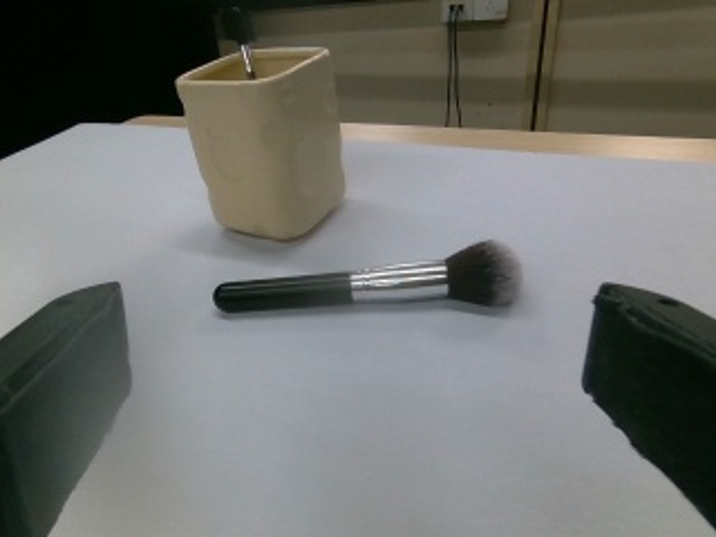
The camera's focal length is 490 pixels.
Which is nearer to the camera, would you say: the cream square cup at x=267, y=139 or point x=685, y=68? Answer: the cream square cup at x=267, y=139
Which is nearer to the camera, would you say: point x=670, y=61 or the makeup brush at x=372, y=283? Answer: the makeup brush at x=372, y=283
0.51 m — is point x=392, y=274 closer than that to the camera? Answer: yes
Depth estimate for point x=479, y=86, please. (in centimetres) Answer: around 145 cm
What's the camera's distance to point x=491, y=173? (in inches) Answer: around 15 in
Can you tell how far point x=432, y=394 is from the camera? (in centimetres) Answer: around 21 cm
